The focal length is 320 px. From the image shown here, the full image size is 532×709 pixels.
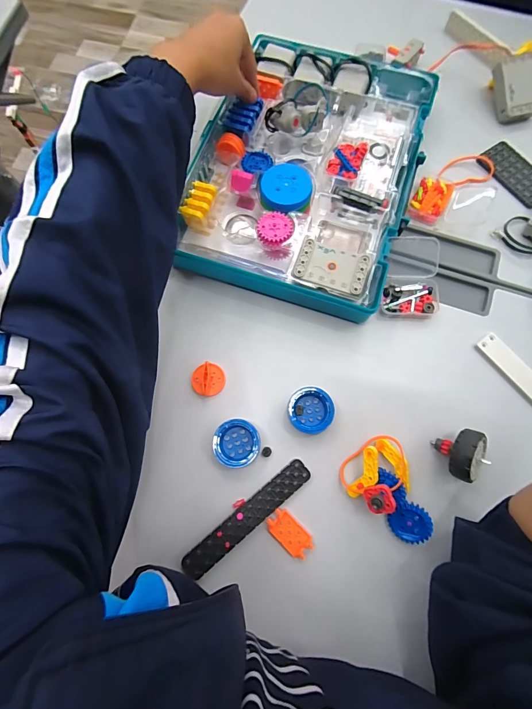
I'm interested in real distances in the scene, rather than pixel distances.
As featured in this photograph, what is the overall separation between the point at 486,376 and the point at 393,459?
0.146 meters

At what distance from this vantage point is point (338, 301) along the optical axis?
1.132 feet

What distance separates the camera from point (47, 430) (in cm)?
17.0

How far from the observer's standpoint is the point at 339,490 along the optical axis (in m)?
0.335

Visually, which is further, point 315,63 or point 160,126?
point 315,63

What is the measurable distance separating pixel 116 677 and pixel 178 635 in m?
0.032

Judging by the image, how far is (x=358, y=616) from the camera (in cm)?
30.9

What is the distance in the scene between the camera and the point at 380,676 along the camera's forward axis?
0.218 m

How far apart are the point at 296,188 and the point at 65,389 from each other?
12.68 inches

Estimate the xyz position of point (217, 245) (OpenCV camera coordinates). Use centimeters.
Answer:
(-6.0, -13.4, 39.6)

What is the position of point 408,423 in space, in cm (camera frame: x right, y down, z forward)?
(15.5, 7.5, 35.1)

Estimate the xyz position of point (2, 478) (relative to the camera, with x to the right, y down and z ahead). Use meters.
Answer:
(-0.125, 0.059, 0.154)

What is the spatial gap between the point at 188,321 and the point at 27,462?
237mm

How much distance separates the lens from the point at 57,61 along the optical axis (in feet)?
4.345

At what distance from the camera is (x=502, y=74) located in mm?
433

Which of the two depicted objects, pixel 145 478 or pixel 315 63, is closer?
pixel 145 478

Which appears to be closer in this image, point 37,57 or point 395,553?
point 395,553

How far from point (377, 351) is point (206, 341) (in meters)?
0.198

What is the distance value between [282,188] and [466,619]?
1.410 feet

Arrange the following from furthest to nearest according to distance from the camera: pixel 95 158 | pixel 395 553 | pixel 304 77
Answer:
pixel 304 77
pixel 395 553
pixel 95 158

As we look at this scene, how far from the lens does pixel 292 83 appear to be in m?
0.437

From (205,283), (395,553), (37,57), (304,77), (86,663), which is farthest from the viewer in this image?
(37,57)

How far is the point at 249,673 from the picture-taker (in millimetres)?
197
